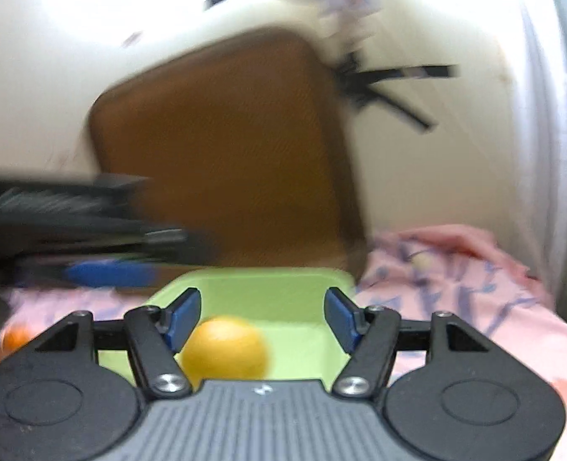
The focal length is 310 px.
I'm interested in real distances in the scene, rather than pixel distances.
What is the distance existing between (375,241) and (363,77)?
207 mm

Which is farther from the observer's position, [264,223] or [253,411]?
[264,223]

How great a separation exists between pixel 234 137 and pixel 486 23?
0.404 m

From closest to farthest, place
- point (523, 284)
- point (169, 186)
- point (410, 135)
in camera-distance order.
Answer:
point (523, 284), point (410, 135), point (169, 186)

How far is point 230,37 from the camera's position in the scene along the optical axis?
13.45 inches

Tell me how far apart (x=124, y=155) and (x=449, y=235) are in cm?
45.7

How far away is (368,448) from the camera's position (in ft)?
0.137

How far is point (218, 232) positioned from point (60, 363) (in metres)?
0.356

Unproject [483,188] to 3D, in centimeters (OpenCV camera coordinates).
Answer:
(28.1, -5.6, 36.9)

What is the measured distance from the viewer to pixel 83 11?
352 millimetres

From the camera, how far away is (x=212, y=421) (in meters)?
0.047

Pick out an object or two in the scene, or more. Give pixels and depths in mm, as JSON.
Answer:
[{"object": "pink floral cloth", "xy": [477, 286], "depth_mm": 294}]

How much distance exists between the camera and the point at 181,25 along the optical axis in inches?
13.90

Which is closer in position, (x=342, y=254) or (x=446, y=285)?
(x=446, y=285)

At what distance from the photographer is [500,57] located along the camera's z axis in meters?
0.312

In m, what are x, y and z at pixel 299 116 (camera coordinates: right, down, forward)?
(0.021, -0.136, 0.355)

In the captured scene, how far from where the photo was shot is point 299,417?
0.049 m

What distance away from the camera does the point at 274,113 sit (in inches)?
14.07
